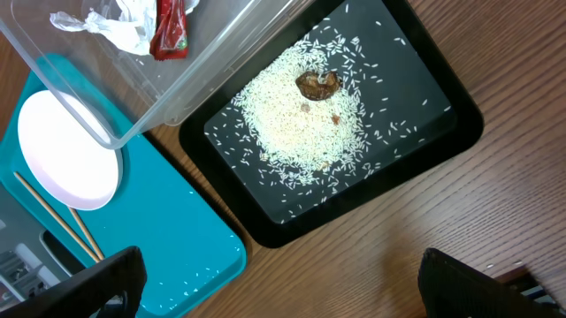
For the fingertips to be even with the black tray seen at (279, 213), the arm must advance 24 centimetres.
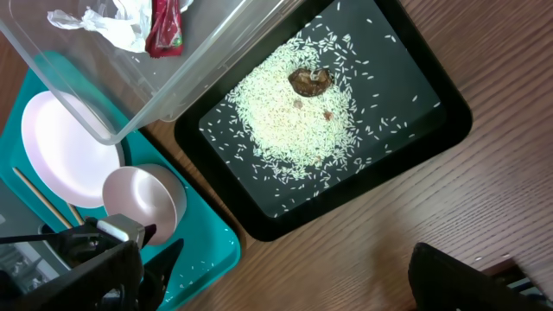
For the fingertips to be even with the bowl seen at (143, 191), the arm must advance 28 centimetres.
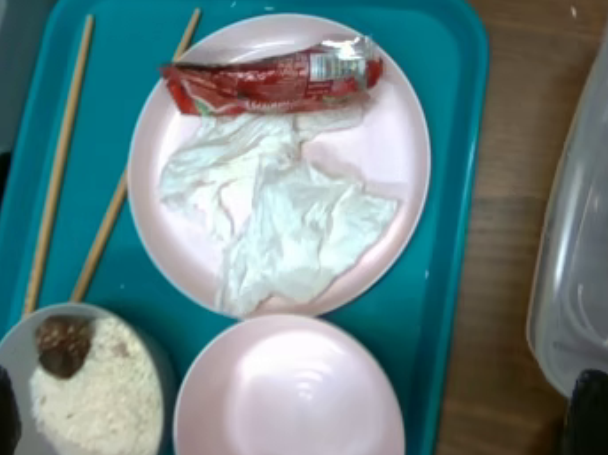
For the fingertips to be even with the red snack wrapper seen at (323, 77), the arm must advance 25 centimetres.
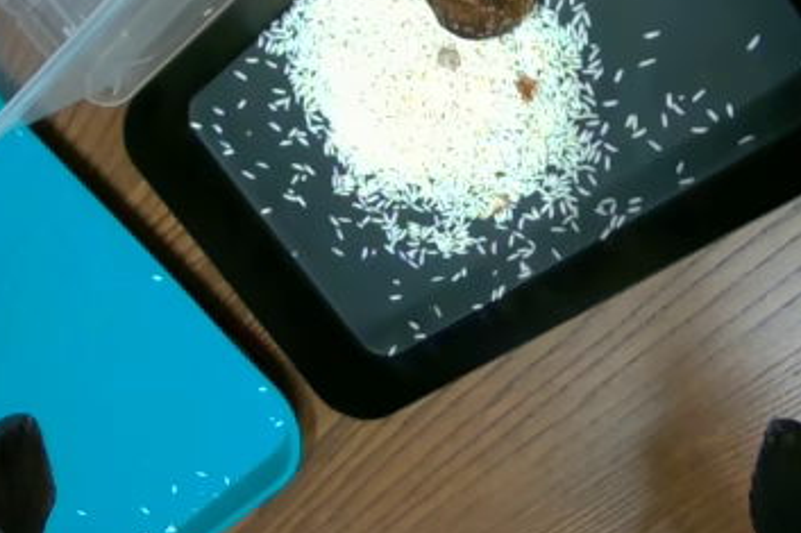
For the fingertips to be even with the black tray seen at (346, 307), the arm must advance 25 centimetres.
